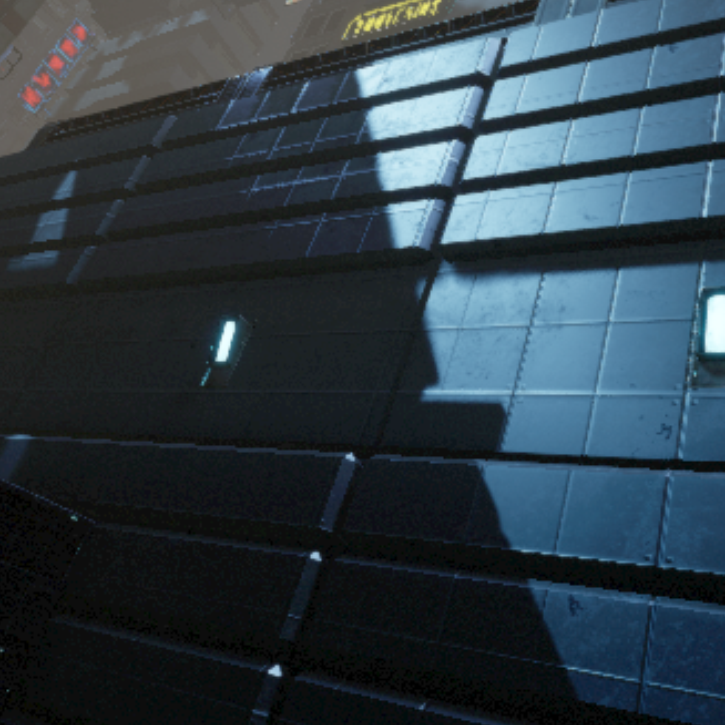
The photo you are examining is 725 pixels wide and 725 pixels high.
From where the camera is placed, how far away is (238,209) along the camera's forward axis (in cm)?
995

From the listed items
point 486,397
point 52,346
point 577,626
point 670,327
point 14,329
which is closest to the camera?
point 577,626

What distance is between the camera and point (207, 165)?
11109 millimetres

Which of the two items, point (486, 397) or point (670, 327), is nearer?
point (670, 327)

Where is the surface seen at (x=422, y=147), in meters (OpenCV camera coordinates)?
(0.76, -2.55, 8.63)

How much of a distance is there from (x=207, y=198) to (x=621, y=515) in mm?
7702

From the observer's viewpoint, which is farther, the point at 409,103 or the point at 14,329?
the point at 14,329

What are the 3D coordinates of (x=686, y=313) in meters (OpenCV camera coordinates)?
(2.76, -0.42, 5.71)

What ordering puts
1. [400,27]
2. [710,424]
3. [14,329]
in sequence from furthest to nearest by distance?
[400,27]
[14,329]
[710,424]

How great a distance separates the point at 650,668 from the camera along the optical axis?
419cm

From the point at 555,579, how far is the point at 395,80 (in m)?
7.22

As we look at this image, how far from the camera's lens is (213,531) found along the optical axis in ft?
23.6

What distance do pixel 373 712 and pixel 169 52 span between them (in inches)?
2008

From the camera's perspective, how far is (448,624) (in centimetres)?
510

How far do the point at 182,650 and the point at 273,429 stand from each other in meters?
2.27

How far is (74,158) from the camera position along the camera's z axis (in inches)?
540

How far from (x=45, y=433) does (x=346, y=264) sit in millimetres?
4618

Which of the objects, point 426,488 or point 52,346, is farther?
point 52,346

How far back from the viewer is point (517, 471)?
5503 millimetres

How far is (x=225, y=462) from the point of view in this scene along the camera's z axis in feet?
24.1

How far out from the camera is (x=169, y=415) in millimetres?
8585

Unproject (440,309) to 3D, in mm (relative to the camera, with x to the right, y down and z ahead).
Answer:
(824, -534, 7278)

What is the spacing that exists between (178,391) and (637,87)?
20.1ft
